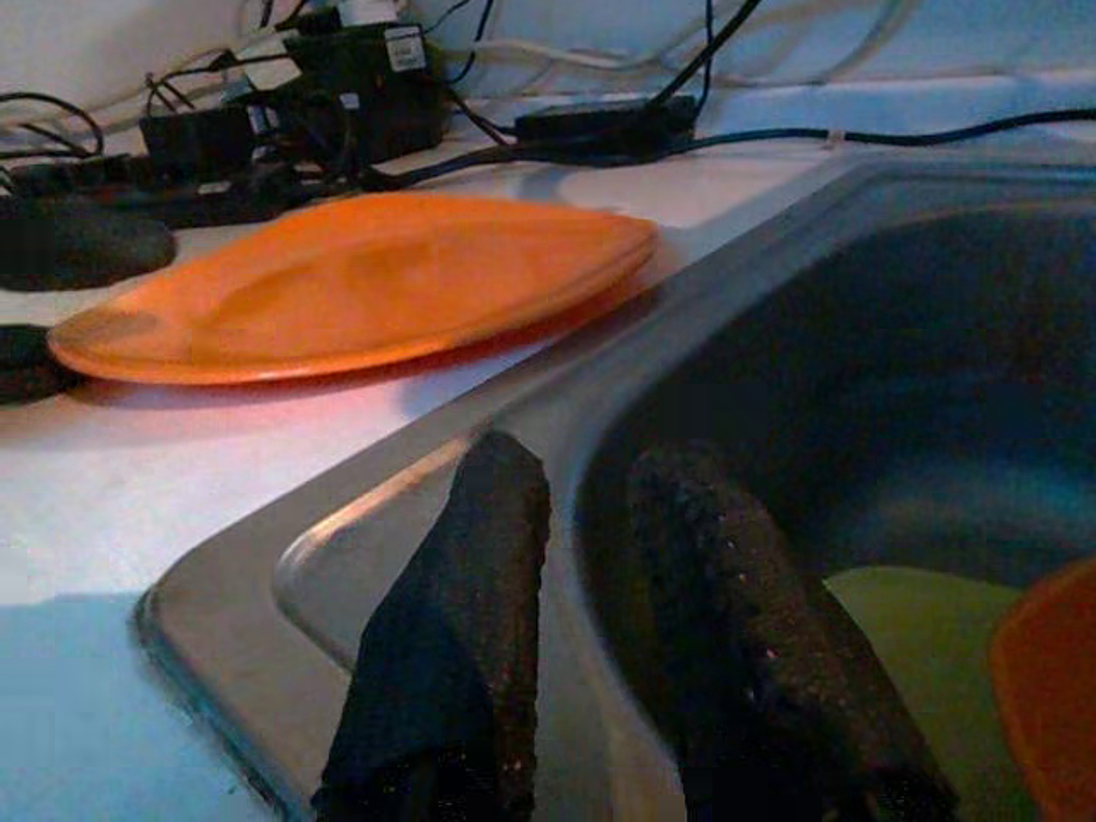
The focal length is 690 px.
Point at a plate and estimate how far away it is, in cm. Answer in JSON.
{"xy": [367, 281], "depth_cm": 31.0}
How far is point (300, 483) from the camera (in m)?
0.183
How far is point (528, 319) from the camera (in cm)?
22.5
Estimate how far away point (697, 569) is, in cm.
7.1
